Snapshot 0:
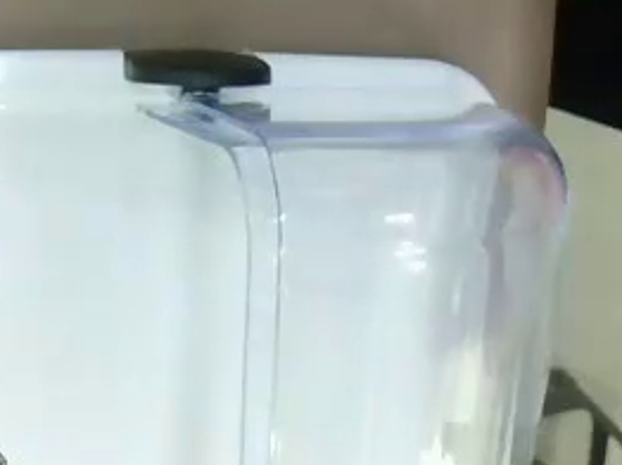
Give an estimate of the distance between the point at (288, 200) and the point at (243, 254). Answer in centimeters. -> 3.3
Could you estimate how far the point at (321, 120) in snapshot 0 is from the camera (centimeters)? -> 38.5
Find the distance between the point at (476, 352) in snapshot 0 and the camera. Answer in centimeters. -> 42.9
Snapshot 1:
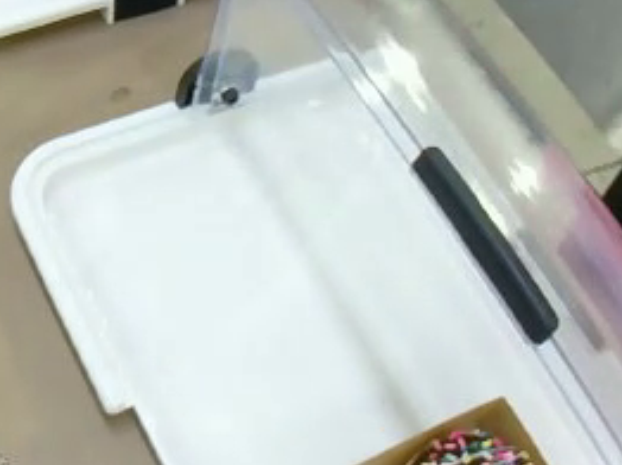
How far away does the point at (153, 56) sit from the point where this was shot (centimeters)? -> 61.2
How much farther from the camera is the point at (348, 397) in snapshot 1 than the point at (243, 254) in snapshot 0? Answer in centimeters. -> 11.0
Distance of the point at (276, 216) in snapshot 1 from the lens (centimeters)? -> 55.5
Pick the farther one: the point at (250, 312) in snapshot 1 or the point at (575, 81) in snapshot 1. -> point at (575, 81) in snapshot 1
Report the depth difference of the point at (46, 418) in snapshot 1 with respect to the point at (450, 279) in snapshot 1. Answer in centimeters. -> -10.4
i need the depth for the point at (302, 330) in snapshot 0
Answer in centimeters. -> 41.1
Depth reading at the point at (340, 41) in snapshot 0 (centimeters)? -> 39.0
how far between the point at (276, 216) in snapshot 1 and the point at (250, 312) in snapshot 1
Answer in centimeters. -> 7.2
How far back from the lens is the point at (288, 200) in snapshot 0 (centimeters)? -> 39.3
